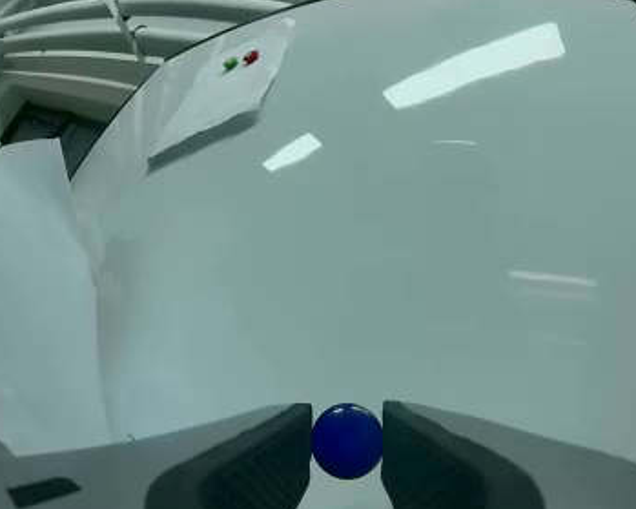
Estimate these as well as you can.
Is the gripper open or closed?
Closed on a blue object

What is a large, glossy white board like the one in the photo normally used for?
It is normally used for writing and drawing with markers.

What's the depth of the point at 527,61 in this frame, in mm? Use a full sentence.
The image puts the point at 527,61 at a depth of 180 mm.

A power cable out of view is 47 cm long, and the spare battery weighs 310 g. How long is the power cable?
47 cm

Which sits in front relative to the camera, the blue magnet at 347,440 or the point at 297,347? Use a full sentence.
Depth-wise, of the blue magnet at 347,440 and the point at 297,347, the nearer is the blue magnet at 347,440.

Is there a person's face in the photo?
No, there is no person's face in the photo.

